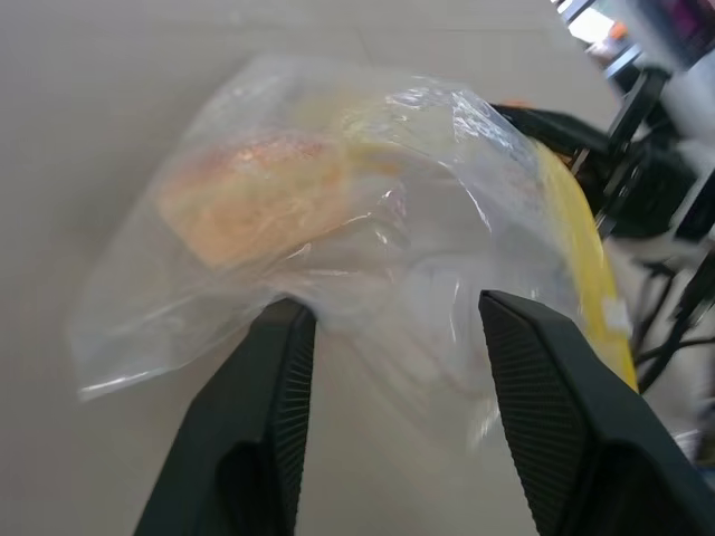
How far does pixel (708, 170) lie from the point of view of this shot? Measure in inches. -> 8.4 inches
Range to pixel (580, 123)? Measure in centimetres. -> 21.2 centimetres
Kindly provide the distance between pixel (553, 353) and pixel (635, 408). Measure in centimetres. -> 1.3 centimetres
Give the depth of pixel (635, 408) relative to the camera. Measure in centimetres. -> 6.2 centimetres
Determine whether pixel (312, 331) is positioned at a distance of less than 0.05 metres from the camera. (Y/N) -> N
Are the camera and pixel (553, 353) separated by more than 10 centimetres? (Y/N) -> N
